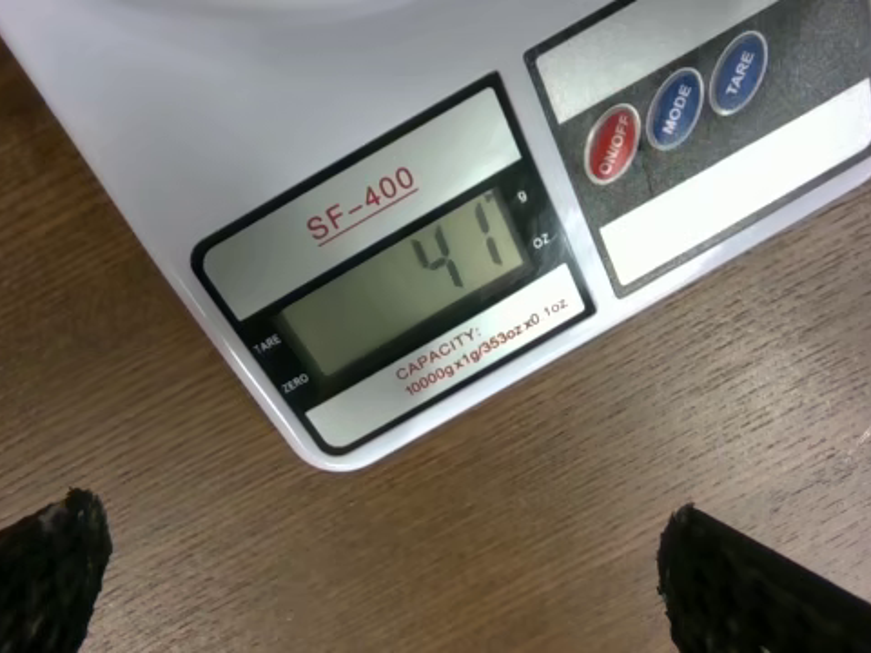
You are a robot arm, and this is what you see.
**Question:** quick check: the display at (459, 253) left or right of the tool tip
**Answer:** right

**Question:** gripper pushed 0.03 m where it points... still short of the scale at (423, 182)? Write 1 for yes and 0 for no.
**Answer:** 1

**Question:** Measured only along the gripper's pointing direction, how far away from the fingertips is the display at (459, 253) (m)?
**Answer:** approx. 0.044 m

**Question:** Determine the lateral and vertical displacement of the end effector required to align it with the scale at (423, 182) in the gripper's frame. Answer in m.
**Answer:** right 0.006 m, then up 0.047 m

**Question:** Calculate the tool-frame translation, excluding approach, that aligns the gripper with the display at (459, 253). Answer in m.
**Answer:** right 0.014 m, then up 0.033 m

